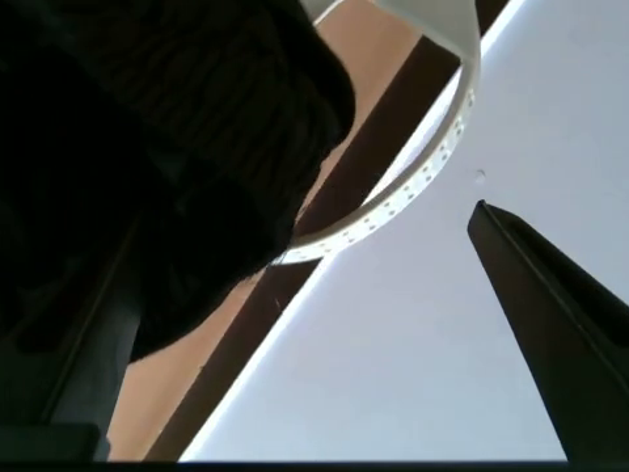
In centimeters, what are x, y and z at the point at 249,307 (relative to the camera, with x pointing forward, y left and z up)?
(78.9, 12.0, -13.3)

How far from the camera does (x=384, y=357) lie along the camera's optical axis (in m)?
0.577

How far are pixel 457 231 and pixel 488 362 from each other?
15.3cm

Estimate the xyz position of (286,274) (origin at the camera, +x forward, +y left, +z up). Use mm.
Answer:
(740, 49, -67)

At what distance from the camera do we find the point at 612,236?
1.354 ft

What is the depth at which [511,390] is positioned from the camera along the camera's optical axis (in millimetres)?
454

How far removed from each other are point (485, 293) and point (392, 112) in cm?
28.8

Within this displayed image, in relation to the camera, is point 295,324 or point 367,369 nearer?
point 367,369

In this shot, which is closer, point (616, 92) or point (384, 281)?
point (616, 92)

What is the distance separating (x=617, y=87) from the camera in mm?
433

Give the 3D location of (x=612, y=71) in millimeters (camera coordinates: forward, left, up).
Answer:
(438, -294, 162)

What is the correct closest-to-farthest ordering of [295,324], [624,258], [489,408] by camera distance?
[624,258] < [489,408] < [295,324]

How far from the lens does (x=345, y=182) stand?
0.669 meters

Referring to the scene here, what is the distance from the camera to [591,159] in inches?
17.21

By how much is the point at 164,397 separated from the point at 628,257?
2.596 ft

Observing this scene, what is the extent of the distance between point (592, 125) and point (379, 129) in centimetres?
27.1

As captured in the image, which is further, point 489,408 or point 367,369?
point 367,369

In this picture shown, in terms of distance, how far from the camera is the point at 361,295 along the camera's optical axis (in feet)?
2.047

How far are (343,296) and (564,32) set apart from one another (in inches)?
16.61

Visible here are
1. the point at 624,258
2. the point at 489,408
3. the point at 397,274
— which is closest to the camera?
the point at 624,258

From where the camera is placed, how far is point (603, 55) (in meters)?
0.447

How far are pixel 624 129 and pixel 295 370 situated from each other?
54.1 cm

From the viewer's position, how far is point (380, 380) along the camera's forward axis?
1.893ft
